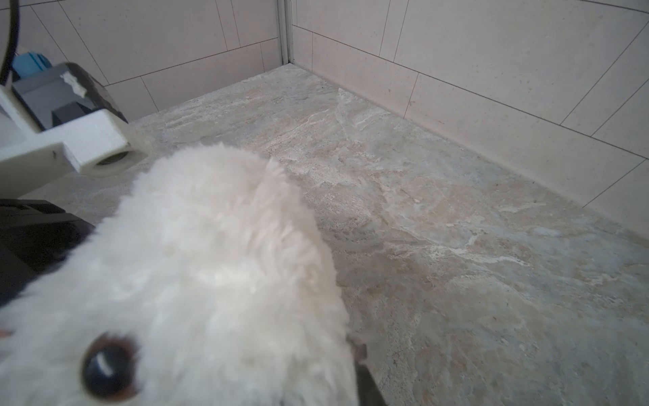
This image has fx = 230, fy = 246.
What depth would a depth sensor at the camera report for point (342, 184) in millimeters? Answer in JSON.
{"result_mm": 364}
For this image, is point (128, 58) less than 1000 millimetres away from the camera? Answer in JSON.
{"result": true}
How much distance separates the camera from point (444, 254) in millimeters? Answer in JSON.
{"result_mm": 292}
depth from camera for point (457, 67)
In millimeters, please. Answer in JSON.
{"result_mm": 395}
